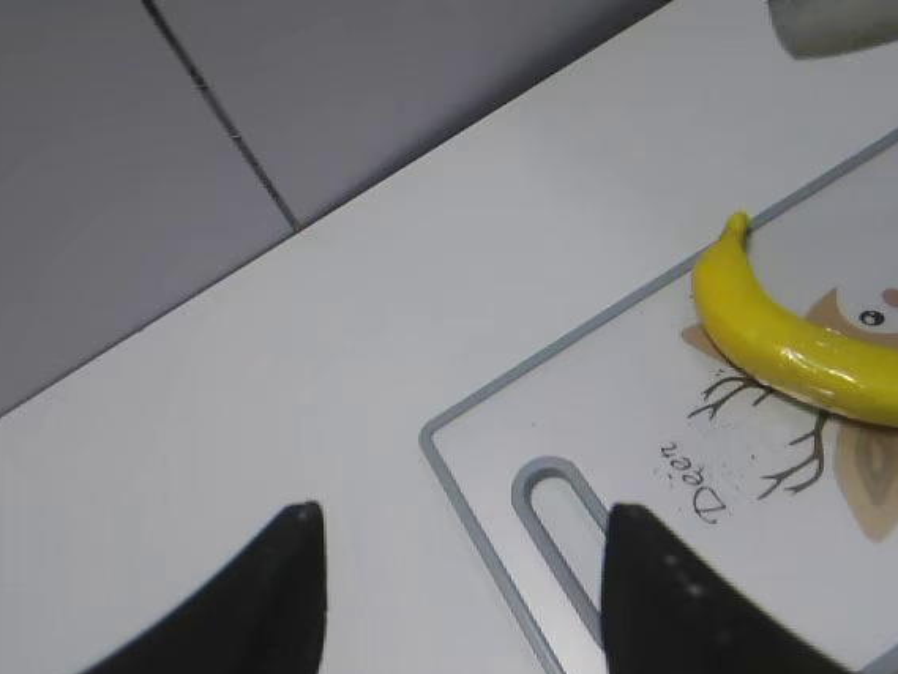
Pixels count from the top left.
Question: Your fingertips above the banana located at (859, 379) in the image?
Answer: No.

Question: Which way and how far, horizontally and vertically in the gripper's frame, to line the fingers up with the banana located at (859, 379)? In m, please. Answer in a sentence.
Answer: Move 0.190 m to the right and 0.067 m down.

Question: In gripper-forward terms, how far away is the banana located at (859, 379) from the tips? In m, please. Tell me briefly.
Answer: 0.241 m along the approach axis.

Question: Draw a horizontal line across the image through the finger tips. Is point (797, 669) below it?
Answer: Yes.

